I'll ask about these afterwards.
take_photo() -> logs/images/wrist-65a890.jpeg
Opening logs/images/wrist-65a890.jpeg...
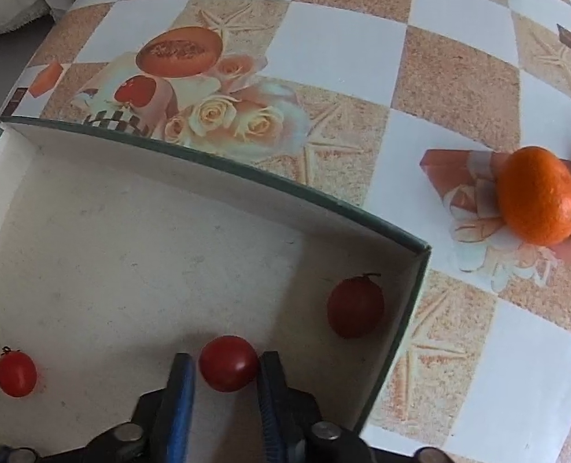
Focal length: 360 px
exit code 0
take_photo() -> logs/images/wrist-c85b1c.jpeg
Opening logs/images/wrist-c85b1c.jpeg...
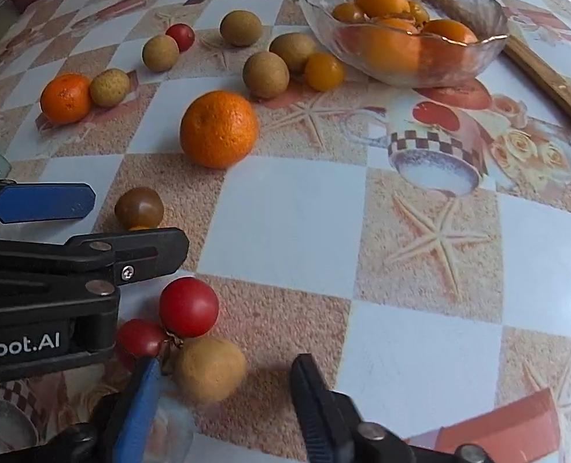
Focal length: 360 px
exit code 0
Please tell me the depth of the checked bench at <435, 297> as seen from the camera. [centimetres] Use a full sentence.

Relative to the camera, the checked bench at <435, 297> sits at a depth of 13 cm.

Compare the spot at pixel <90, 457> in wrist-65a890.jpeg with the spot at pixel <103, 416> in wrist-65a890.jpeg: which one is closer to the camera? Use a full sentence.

From the camera's viewpoint, the closer of the spot at pixel <90, 457> in wrist-65a890.jpeg and the spot at pixel <103, 416> in wrist-65a890.jpeg is the spot at pixel <90, 457> in wrist-65a890.jpeg.

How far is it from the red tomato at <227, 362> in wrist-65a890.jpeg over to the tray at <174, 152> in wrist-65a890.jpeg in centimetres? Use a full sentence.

The tray at <174, 152> in wrist-65a890.jpeg lies at a distance from the red tomato at <227, 362> in wrist-65a890.jpeg of about 7 cm.

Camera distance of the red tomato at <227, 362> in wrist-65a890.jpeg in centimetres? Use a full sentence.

Looking through the camera, the red tomato at <227, 362> in wrist-65a890.jpeg is about 11 cm away.

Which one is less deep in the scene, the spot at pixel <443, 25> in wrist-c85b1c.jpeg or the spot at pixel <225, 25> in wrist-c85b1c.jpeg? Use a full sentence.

Depth-wise, of the spot at pixel <443, 25> in wrist-c85b1c.jpeg and the spot at pixel <225, 25> in wrist-c85b1c.jpeg, the nearer is the spot at pixel <443, 25> in wrist-c85b1c.jpeg.

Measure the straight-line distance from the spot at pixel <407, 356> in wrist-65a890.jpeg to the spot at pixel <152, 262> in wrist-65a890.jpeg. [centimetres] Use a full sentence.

The vector from the spot at pixel <407, 356> in wrist-65a890.jpeg to the spot at pixel <152, 262> in wrist-65a890.jpeg has a length of 11 cm.

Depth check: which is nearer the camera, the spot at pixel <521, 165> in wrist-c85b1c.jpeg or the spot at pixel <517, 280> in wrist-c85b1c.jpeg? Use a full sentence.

Between the spot at pixel <521, 165> in wrist-c85b1c.jpeg and the spot at pixel <517, 280> in wrist-c85b1c.jpeg, the one more in the foreground is the spot at pixel <517, 280> in wrist-c85b1c.jpeg.

